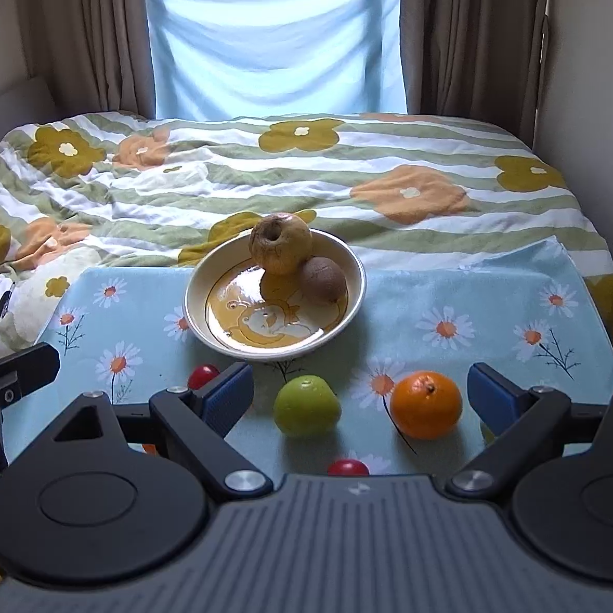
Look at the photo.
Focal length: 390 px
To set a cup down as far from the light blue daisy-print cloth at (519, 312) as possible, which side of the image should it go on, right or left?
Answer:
left
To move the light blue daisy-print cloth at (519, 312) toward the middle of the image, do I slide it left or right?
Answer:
left
